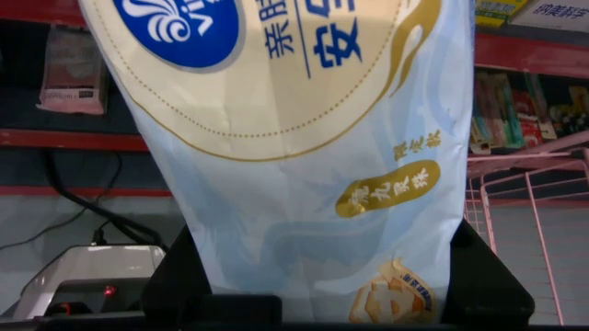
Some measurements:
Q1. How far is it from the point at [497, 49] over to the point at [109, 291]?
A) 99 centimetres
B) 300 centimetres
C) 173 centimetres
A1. A)

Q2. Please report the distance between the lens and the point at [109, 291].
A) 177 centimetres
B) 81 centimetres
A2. B)

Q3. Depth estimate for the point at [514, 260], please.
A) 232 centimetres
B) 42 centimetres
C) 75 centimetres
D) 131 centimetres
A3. D)

